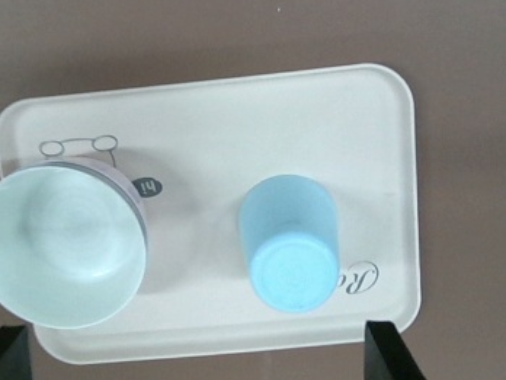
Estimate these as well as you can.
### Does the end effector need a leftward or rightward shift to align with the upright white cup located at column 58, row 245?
left

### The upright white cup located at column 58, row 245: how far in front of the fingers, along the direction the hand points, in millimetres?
252mm

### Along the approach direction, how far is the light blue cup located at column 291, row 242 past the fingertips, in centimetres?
17.7cm

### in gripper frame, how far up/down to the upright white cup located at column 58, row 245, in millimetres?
54mm down

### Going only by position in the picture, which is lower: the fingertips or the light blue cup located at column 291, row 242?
the fingertips

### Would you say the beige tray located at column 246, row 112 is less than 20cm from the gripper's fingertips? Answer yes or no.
no

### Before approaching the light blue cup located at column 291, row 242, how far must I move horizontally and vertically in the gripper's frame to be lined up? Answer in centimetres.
4.4cm right and 2.8cm down

